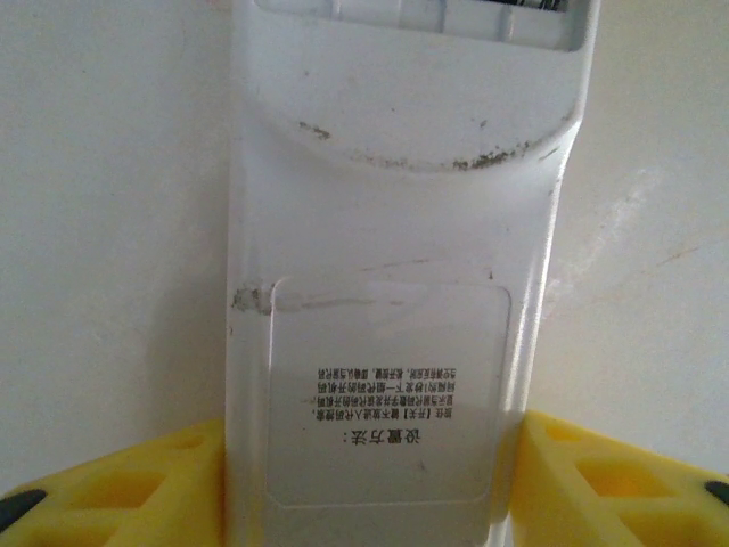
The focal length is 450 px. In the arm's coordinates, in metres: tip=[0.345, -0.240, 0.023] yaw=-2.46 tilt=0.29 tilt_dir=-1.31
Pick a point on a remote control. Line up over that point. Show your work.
Remote control: pixel (387, 228)
Going straight down, the gripper lands at: (372, 439)
Error right in the picture ≈ 0.001 m
Error up in the picture ≈ 0.046 m
Picture right, in the arm's axes = (cos(yaw), sin(yaw)) = (cos(-2.46), sin(-2.46)) = (-0.777, -0.630)
Picture up, in the arm's axes = (-sin(yaw), cos(yaw)) = (0.630, -0.777)
Move = error right × picture right + error up × picture up = 0.001 × (-0.777, -0.630) + 0.046 × (0.630, -0.777) = (0.028, -0.036) m
New position = tip + move = (0.345, -0.240) + (0.028, -0.036) = (0.373, -0.276) m
Length of the move = √(0.028² + (-0.036)²) = 0.046 m
Lined up already (within 0.02 m)? 0.046 ≥ 0.02, so no
